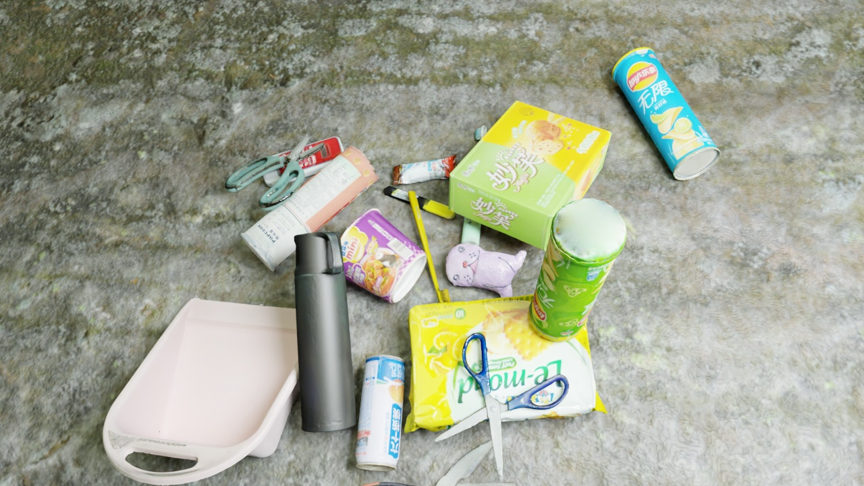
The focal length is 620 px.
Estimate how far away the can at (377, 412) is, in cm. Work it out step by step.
Opposite edges: (386, 354), (375, 471)
Real size parallel to the image plane: about 14.6 cm
Apparent size = sqrt((386 - 375)^2 + (471 - 354)^2) = 118 px
Depth = focal length * real size / apparent size = 620 * 14.6 / 118 = 76.7 cm
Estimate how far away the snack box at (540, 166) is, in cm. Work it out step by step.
Opposite edges: (471, 148), (584, 195)
Real size parallel to the image plane: about 17.4 cm
Apparent size = sqrt((584 - 471)^2 + (195 - 148)^2) = 122 px
Depth = focal length * real size / apparent size = 620 * 17.4 / 122 = 88.4 cm
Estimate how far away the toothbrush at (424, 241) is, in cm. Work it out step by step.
Opposite edges: (409, 191), (445, 302)
Real size parallel to the image plane: about 16.9 cm
Apparent size = sqrt((445 - 409)^2 + (302 - 191)^2) = 117 px
Depth = focal length * real size / apparent size = 620 * 16.9 / 117 = 89.6 cm
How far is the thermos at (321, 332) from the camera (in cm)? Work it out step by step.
Opposite edges: (315, 232), (330, 431)
Real size parallel to the image plane: about 24.9 cm
Apparent size = sqrt((330 - 315)^2 + (431 - 232)^2) = 200 px
Depth = focal length * real size / apparent size = 620 * 24.9 / 200 = 77.2 cm
